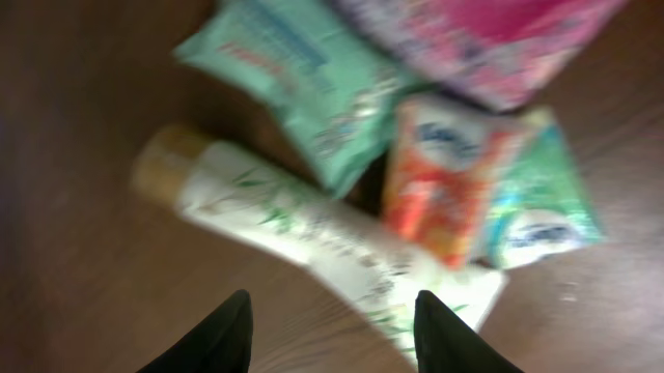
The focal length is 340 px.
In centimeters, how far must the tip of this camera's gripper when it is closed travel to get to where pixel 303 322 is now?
15.7

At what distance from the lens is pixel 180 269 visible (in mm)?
247

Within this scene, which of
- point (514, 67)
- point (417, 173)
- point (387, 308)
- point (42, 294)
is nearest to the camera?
point (514, 67)

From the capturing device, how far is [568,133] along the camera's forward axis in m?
0.18

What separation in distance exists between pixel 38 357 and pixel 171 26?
1.000ft

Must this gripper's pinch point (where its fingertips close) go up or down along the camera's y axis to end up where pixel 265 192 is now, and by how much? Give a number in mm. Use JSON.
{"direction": "up", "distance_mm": 31}

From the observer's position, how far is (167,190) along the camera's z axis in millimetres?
178

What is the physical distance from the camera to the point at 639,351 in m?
0.20

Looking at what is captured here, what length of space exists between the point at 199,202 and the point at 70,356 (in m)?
0.23

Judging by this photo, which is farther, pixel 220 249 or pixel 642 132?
pixel 220 249

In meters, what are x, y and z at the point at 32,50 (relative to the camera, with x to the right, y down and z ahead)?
(-0.204, -0.093, 0.229)

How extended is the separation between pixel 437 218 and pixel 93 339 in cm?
29.4

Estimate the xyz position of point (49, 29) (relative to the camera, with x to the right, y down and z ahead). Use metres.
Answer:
(-0.188, -0.105, 0.224)

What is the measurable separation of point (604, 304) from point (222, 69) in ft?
0.86

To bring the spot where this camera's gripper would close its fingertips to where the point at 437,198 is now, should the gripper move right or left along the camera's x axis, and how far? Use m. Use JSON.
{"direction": "right", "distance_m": 0.051}

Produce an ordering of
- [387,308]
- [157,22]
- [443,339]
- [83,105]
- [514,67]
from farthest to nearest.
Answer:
[83,105] > [157,22] > [387,308] > [514,67] > [443,339]

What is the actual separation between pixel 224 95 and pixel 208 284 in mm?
135

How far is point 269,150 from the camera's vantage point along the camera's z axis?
216 mm

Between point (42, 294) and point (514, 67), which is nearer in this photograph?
point (514, 67)

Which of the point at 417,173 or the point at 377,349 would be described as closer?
the point at 417,173

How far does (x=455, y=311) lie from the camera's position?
0.19 m

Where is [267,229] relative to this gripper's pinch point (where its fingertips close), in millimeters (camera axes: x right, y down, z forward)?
(-32, -12, 82)

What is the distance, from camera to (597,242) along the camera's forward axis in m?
0.19

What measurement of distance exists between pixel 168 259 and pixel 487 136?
0.23 meters

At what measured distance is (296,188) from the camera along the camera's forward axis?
0.18m

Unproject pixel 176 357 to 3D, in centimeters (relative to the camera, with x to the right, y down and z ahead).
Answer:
(-2.7, 3.1, 6.0)

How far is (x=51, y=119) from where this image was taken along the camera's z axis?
0.782 ft
